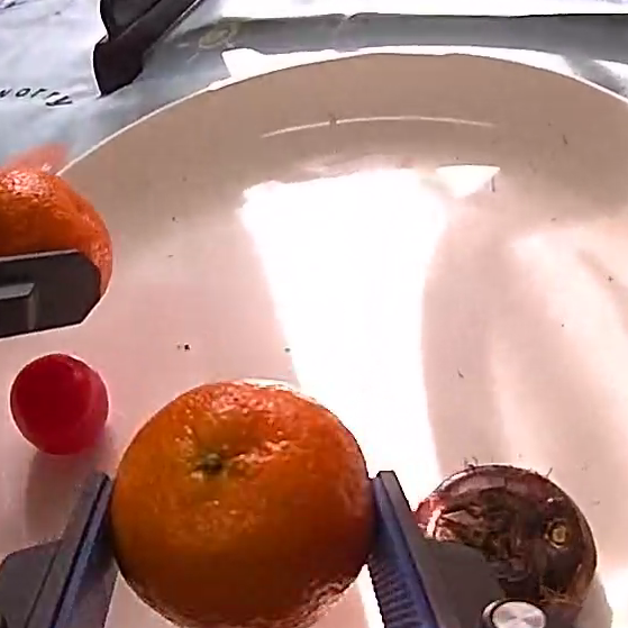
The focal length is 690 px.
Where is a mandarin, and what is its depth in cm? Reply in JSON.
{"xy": [240, 492], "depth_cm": 9.8}
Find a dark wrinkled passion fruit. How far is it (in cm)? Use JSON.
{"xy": [502, 512], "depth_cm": 13.0}
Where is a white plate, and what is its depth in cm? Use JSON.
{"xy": [483, 258], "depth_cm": 20.8}
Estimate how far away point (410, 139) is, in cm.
25.2
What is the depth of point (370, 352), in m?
0.20
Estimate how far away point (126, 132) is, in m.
0.27
